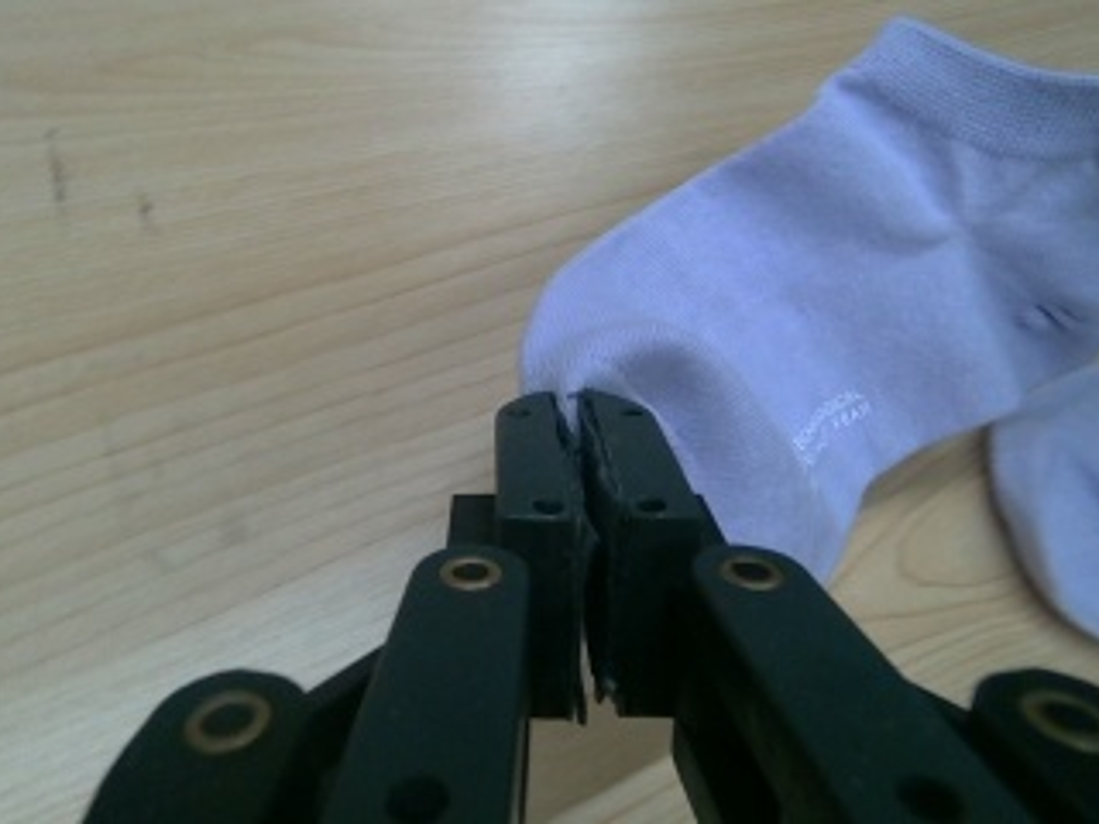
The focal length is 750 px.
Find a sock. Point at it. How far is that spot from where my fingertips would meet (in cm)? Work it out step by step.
Where the fingertips would meet: pixel (559, 454), depth ≈ 11.2 cm
Sock: pixel (908, 259), depth ≈ 15.6 cm
Ahead = object depth - fingertip depth = 15.6 - 11.2 = 4.4 cm
Right of the fingertips ≈ 7.8 cm
Down from the fingertips ≈ -3.9 cm
Total distance = sqrt(ahead^2 + right^2 + down^2) = sqrt(4.4^2 + 7.8^2 + (-3.9)^2) = 9.8 cm
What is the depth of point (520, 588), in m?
0.070
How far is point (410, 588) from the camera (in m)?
0.070
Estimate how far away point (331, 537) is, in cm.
16.3
